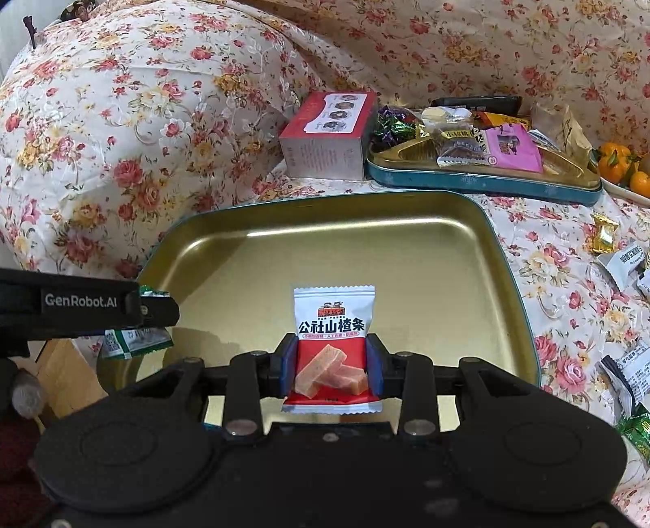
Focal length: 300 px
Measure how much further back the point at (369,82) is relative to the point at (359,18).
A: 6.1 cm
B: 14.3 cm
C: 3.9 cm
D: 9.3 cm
D
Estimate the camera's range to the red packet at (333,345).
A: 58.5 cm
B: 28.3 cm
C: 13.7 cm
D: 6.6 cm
C
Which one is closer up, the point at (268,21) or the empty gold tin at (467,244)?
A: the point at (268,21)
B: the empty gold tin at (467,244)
B
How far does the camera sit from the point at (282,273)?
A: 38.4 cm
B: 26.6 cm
B
